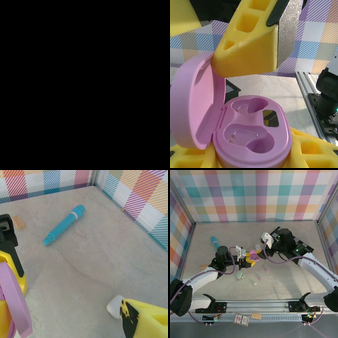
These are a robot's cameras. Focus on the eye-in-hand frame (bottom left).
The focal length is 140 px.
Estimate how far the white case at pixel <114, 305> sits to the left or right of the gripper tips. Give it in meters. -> It comes to 0.128m to the right.
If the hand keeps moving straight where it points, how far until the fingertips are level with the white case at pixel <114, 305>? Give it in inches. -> Close to 7.5in.
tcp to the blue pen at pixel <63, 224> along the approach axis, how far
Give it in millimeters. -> 431mm in the pointing direction.
